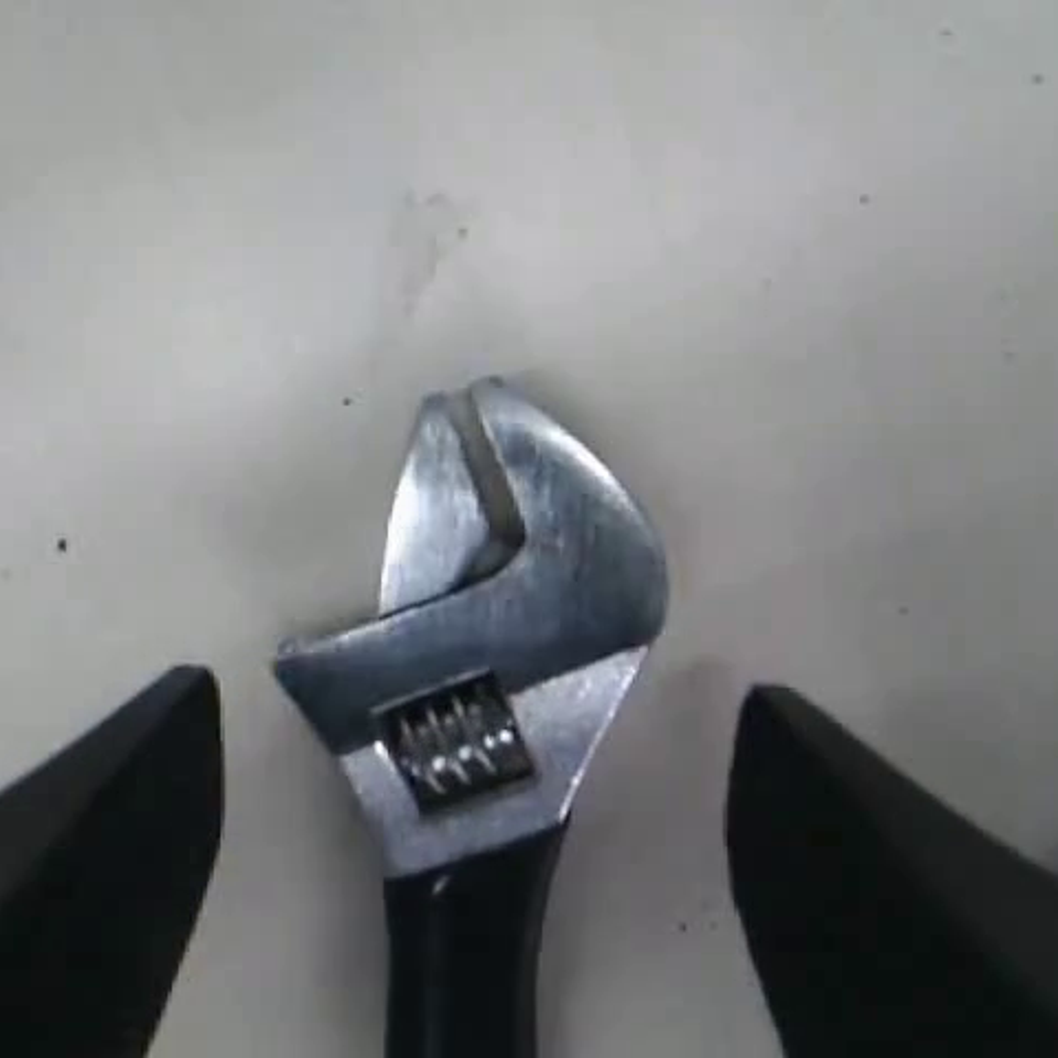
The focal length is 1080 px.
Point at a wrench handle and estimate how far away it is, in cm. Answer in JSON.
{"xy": [461, 920], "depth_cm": 13.6}
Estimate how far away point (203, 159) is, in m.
0.15
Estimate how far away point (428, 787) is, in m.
0.14
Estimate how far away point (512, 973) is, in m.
0.14
